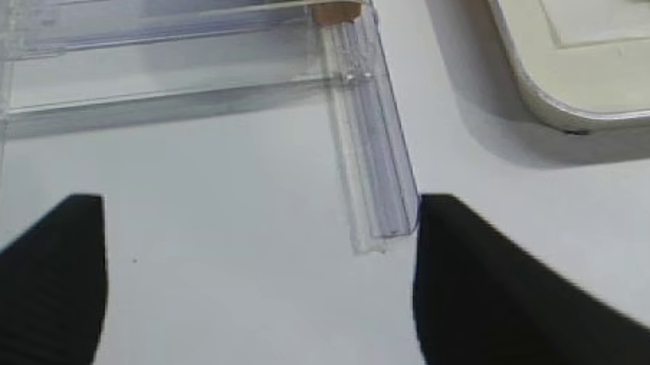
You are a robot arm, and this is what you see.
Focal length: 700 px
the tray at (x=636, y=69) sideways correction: 17.1 cm to the right
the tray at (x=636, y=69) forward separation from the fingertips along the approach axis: 19.6 cm
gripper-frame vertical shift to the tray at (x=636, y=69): 4.2 cm down
